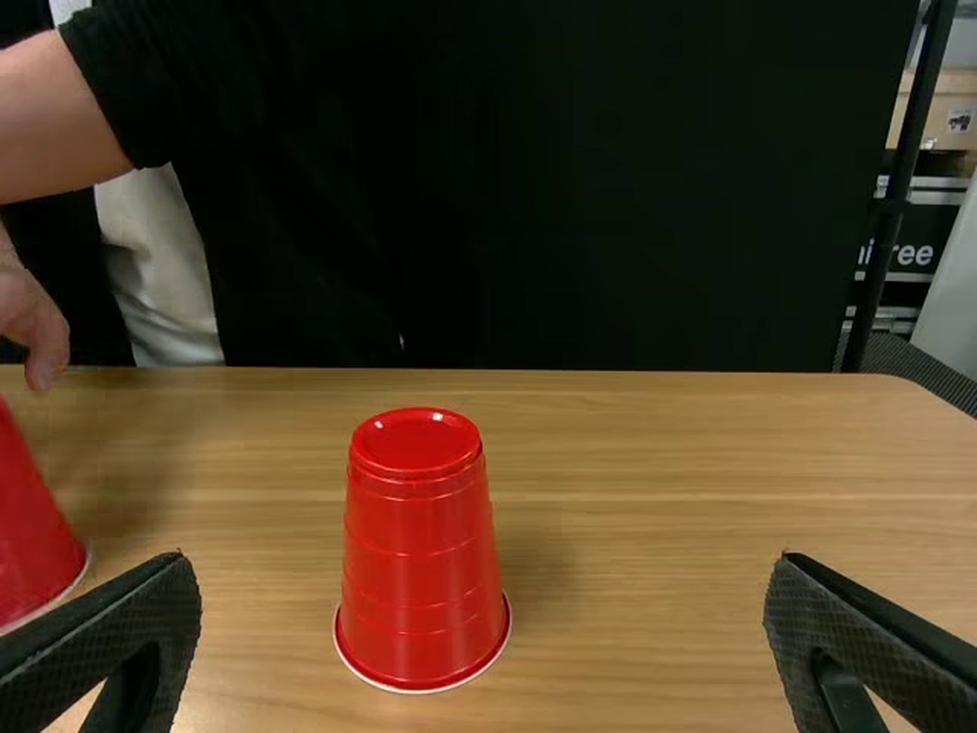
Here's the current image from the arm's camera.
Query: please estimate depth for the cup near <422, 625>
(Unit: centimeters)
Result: ~27.8 centimeters.
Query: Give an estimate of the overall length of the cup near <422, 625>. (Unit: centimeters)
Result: ~13.8 centimeters.
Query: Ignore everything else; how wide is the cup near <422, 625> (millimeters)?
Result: ~73 millimeters.
